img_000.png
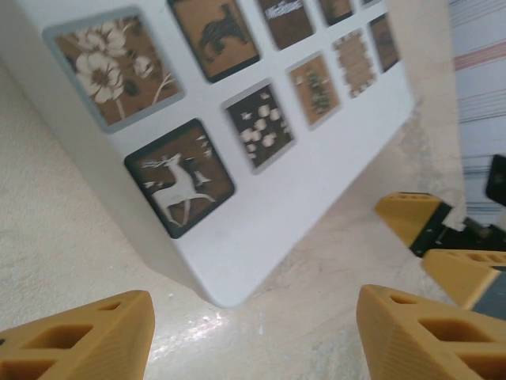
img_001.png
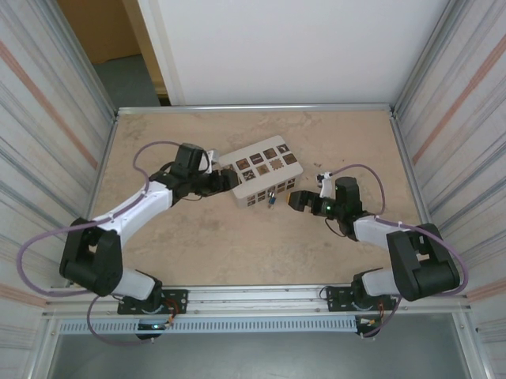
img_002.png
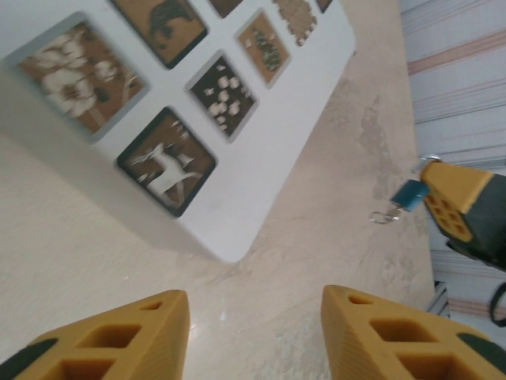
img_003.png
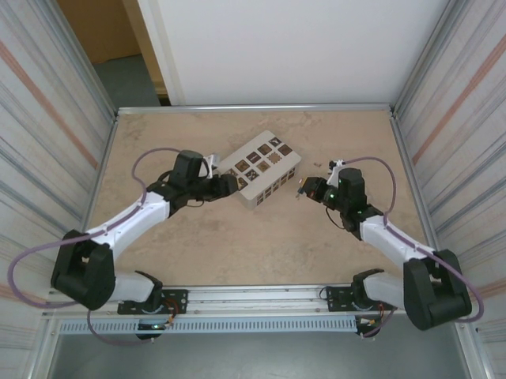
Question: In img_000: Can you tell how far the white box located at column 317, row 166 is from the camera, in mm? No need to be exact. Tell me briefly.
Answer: The white box located at column 317, row 166 sits about 184 millimetres away.

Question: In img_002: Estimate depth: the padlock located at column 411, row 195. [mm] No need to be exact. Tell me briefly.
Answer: It's about 249 millimetres away.

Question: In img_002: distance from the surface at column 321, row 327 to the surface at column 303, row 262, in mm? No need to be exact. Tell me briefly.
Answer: Straight line: 84 millimetres.

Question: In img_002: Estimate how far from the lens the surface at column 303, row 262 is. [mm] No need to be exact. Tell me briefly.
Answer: About 340 millimetres.

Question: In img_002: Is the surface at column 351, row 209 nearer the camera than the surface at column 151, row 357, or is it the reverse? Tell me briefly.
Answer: That's the surface at column 151, row 357.

